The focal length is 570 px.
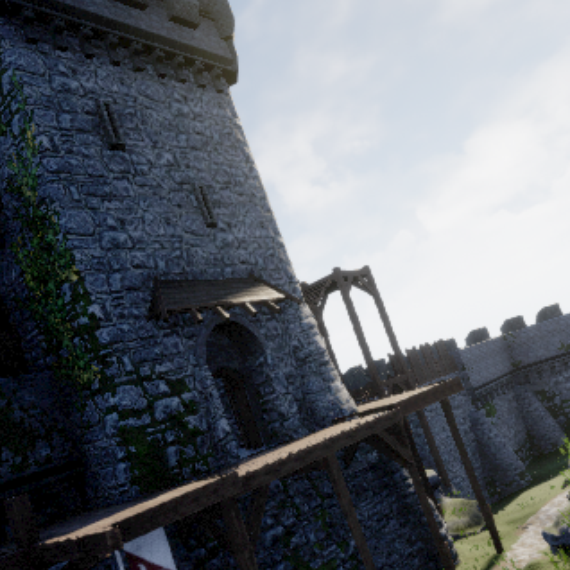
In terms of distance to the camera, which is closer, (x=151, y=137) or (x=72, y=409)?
(x=72, y=409)

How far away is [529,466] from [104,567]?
113 ft

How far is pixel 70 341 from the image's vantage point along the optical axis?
47.5 feet

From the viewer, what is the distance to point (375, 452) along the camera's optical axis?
2012 centimetres

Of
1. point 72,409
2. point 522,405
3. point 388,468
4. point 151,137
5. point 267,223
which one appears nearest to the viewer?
point 72,409

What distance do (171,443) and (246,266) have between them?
747 centimetres

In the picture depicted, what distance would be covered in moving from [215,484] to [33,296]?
26.8 feet

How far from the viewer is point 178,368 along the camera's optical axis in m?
15.8

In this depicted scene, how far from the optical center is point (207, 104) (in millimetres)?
22044

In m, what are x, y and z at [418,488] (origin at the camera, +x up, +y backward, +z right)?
(-6.20, -17.63, 3.92)

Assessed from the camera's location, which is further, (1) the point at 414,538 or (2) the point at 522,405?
(2) the point at 522,405

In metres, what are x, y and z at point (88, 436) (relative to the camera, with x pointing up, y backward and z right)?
(-4.05, -14.35, -5.26)

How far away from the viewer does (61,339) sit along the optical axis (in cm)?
1462

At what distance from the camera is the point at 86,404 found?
14301 millimetres

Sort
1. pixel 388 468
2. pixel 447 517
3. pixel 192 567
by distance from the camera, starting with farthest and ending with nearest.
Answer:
pixel 447 517 → pixel 388 468 → pixel 192 567

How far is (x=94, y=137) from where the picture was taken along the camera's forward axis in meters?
16.9

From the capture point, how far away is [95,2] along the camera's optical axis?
1863 centimetres

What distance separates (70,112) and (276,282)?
888 centimetres

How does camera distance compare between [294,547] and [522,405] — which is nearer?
[294,547]

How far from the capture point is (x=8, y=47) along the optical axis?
1583cm

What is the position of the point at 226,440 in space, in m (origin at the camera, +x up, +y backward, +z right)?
(-4.42, -15.82, -1.68)

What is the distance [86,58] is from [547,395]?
3965 centimetres

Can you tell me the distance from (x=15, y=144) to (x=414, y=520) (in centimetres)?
1735
